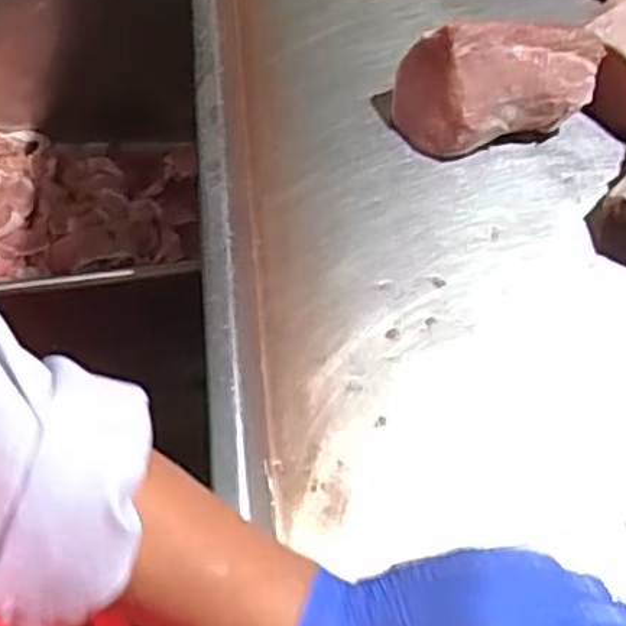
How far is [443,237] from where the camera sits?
0.742 m

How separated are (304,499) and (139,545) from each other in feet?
0.985

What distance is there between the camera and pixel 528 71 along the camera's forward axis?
0.766 meters

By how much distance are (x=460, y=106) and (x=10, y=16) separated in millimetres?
1095

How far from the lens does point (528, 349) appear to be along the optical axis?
2.269 feet

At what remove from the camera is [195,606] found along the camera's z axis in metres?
0.341

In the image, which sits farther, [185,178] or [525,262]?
[185,178]

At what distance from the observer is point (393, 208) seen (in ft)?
2.505

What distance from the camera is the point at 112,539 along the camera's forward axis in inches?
12.80

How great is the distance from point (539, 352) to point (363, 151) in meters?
0.250

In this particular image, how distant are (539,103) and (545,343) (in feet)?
0.752

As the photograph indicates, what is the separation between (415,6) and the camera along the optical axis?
0.903m

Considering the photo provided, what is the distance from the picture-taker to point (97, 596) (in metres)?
0.326

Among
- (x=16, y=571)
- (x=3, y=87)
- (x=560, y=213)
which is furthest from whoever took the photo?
(x=3, y=87)

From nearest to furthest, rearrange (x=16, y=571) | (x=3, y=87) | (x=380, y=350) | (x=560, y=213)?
(x=16, y=571)
(x=380, y=350)
(x=560, y=213)
(x=3, y=87)

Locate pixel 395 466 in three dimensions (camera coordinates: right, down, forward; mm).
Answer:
(61, 114, 640)

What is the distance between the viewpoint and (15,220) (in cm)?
143.5

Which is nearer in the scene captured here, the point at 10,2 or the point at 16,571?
the point at 16,571

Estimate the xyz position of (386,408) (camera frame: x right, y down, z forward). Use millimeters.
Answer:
(56, 74, 664)

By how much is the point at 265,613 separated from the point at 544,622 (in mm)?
106

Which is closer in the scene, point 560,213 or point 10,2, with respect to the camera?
point 560,213

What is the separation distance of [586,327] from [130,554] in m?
0.486

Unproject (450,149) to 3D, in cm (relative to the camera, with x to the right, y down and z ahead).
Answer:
(12.6, -15.1, 78.4)
